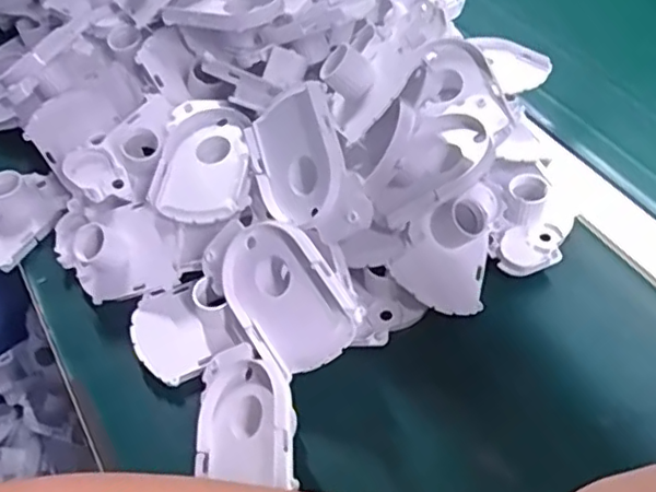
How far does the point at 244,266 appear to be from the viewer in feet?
1.30

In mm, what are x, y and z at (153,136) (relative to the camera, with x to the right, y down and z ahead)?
(-119, -75, 457)

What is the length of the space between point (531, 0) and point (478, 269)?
124.4cm

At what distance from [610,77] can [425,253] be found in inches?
53.15

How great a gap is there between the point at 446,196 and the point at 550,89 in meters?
1.33

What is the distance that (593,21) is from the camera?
1.48 metres

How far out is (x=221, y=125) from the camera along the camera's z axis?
45.9 cm

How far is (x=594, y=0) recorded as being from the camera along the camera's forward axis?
57.00 inches

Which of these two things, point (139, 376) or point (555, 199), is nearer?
point (139, 376)

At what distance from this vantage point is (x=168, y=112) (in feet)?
1.57

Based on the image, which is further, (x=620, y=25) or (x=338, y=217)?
(x=620, y=25)

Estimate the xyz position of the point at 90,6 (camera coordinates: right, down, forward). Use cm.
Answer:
(-19.1, -19.3, 53.8)

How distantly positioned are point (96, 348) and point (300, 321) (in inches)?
5.62

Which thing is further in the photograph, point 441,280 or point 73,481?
point 441,280

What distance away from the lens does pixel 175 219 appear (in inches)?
16.94

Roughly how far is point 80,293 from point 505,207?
0.29 meters

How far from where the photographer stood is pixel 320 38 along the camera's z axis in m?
0.46

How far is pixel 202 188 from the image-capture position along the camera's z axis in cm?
43.6

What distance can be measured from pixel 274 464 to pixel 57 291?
21.9 centimetres

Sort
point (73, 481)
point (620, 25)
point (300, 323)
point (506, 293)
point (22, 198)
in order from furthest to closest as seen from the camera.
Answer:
point (620, 25)
point (22, 198)
point (506, 293)
point (300, 323)
point (73, 481)

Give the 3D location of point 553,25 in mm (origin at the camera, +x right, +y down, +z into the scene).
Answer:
(507, -495, 1502)

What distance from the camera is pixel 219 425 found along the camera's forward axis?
0.38 meters

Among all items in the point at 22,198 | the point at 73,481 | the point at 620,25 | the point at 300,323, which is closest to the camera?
the point at 73,481
